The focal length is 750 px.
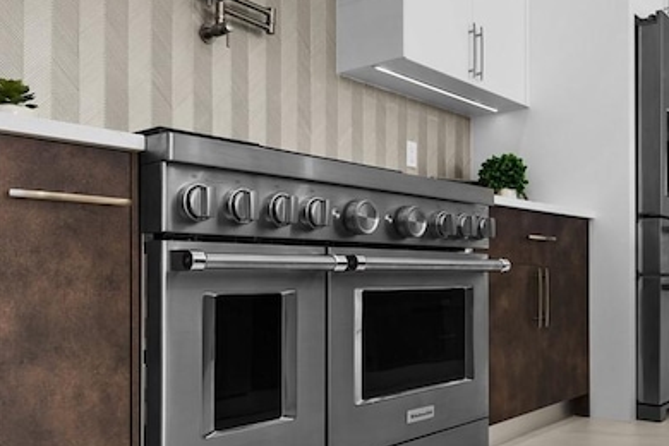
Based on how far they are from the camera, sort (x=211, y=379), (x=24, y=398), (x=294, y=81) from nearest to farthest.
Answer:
(x=24, y=398)
(x=211, y=379)
(x=294, y=81)

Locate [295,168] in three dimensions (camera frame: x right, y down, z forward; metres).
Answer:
(-0.08, -0.12, 1.66)

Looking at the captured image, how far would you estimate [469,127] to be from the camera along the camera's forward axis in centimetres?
343

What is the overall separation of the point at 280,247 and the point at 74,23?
833 millimetres

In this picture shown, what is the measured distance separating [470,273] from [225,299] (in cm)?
93

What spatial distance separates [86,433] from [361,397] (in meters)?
0.69

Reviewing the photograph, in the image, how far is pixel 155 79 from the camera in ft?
6.94

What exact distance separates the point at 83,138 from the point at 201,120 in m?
0.88

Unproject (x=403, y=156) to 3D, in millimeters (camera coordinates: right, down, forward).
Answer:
(279, -262, 2988)

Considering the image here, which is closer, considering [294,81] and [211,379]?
[211,379]

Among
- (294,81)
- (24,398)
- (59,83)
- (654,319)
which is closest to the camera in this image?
(24,398)

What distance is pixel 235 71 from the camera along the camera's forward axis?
2.34 meters

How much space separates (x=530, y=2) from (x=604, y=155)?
76 centimetres

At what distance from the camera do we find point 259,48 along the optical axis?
7.94 ft

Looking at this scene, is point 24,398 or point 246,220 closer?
point 24,398

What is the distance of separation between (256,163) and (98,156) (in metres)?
0.32

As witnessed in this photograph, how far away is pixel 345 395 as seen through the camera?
1.76m

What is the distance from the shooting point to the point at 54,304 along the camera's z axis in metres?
1.31

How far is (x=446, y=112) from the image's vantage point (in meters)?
3.27

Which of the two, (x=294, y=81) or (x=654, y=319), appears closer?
(x=294, y=81)

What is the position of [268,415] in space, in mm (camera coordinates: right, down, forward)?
(-142, 416, 1591)

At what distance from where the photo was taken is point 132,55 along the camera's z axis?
2067 mm

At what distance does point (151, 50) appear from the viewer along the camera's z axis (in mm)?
2112
